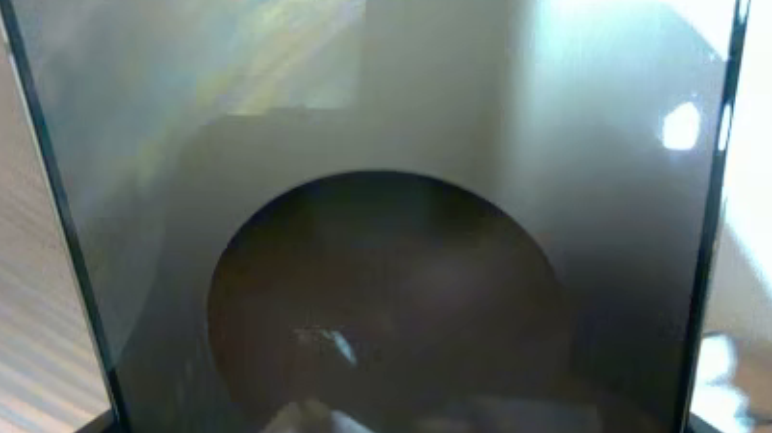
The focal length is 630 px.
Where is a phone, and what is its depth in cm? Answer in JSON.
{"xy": [380, 89], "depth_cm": 7.1}
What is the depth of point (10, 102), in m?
0.278
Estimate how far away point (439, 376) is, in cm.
8.5
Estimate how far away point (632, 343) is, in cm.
8.2
